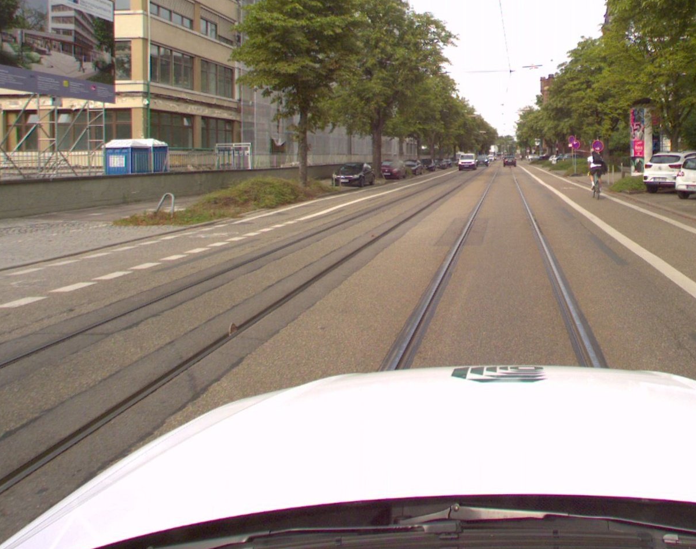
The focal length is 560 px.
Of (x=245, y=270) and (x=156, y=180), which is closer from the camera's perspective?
(x=245, y=270)

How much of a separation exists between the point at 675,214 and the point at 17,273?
13499 mm

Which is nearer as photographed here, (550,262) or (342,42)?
(550,262)

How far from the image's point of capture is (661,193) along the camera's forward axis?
19.3 m

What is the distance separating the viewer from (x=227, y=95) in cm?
4772

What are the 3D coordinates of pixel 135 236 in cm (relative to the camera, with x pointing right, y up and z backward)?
(-447, 94, -1402)

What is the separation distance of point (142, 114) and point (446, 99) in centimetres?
3579

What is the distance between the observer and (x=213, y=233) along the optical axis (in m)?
13.3

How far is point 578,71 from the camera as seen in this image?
38368 millimetres

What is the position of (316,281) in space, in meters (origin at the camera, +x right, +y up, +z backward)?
(-0.33, -0.07, -7.46)

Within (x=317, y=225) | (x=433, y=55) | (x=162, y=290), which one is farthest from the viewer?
(x=433, y=55)

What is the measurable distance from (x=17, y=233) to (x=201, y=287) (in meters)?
8.83

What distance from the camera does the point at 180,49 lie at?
39.6 meters

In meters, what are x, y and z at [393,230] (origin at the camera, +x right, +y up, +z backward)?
(0.97, 0.86, -11.74)

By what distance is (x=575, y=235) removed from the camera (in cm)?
995

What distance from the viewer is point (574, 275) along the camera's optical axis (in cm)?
666

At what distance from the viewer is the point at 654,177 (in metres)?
19.0

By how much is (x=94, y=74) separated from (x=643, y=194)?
63.8ft

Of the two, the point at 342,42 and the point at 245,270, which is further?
the point at 342,42

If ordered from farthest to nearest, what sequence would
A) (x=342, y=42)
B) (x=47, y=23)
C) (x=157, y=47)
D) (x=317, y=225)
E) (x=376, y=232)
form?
(x=157, y=47) → (x=342, y=42) → (x=47, y=23) → (x=317, y=225) → (x=376, y=232)

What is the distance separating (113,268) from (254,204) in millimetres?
10564

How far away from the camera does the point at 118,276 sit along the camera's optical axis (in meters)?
8.77

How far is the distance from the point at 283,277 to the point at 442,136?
69878 millimetres
